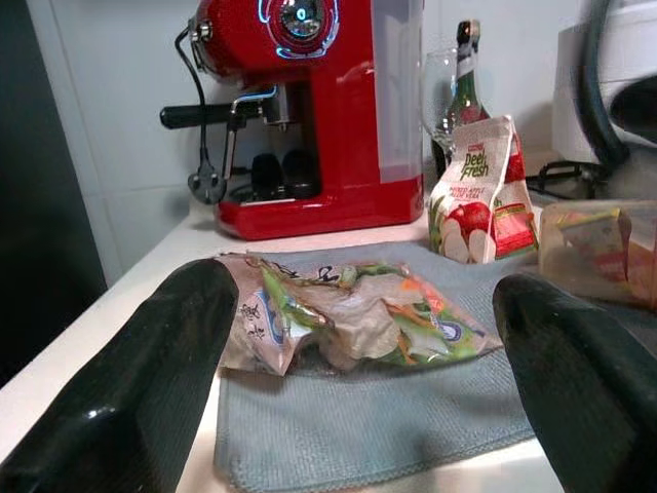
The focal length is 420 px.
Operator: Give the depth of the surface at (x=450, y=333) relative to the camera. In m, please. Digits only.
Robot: 0.217
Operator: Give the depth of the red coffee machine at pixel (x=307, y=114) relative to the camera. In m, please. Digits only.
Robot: 0.498
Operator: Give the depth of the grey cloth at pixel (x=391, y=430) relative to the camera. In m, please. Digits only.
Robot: 0.167
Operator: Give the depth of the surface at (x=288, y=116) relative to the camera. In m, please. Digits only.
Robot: 0.526
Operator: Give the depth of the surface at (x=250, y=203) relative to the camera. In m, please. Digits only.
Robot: 0.494
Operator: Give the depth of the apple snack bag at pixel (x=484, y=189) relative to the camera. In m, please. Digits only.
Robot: 0.338
